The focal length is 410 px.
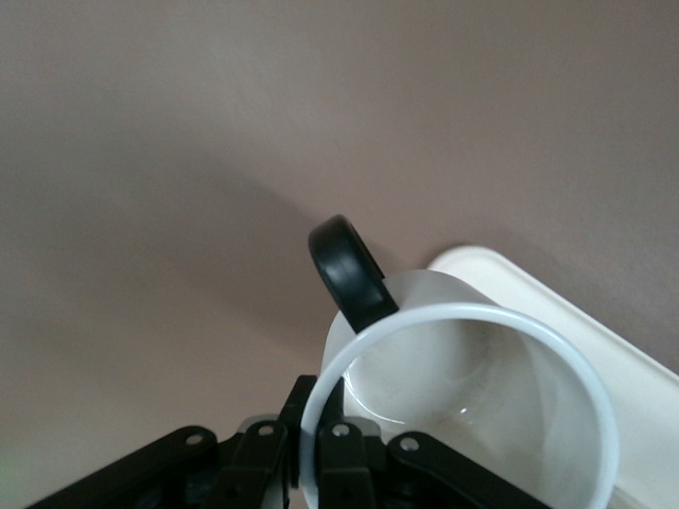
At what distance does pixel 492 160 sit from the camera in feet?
0.934

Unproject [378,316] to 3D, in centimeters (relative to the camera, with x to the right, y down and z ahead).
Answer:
(1.0, 1.7, 12.3)

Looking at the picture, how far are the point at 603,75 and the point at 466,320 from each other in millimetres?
202

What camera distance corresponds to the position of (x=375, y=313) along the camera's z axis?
0.402 ft

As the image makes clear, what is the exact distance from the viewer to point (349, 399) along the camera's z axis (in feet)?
0.660

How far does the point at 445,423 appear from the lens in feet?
0.639

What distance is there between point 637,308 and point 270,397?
0.276 meters

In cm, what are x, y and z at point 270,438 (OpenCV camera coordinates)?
(-2.0, 5.0, 11.4)

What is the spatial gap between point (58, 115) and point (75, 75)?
0.115 ft

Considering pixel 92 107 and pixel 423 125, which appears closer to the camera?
pixel 423 125

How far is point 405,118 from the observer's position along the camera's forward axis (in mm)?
291

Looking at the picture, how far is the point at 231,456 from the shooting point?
0.365 feet

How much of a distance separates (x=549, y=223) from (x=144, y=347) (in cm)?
33.0

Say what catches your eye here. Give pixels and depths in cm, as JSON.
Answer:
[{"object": "black handle", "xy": [350, 270], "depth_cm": 12.3}, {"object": "cup", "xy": [467, 403], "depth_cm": 19.6}]

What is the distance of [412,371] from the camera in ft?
0.651

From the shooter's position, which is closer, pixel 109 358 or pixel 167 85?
pixel 167 85

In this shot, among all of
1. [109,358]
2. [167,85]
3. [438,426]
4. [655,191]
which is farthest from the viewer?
[109,358]

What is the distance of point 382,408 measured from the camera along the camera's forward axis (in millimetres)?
199
